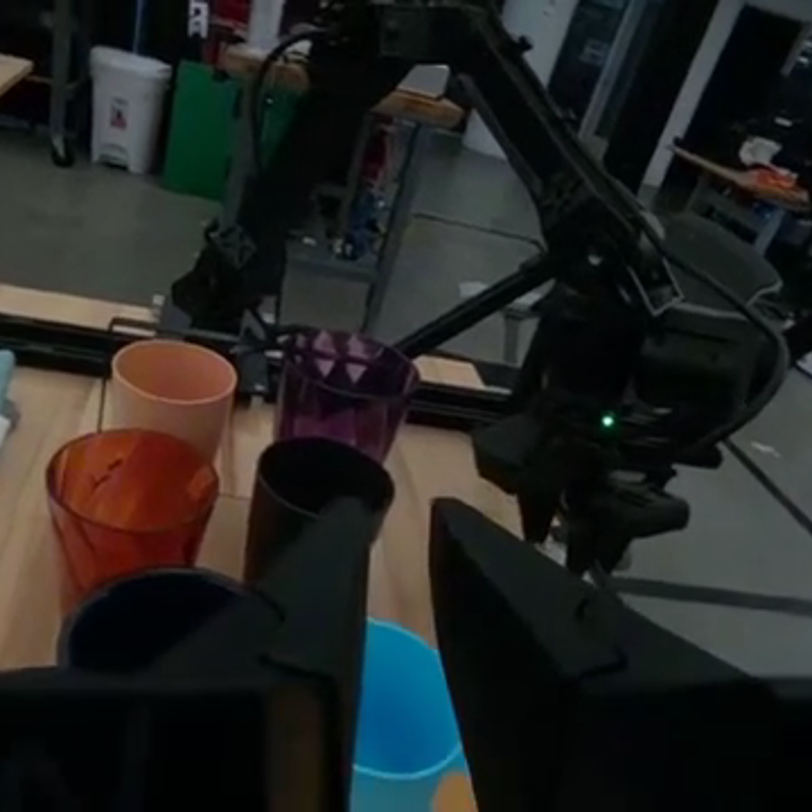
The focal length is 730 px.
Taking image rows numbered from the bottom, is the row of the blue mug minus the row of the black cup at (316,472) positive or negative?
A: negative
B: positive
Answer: A
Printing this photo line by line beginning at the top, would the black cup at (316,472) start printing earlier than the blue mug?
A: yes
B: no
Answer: A
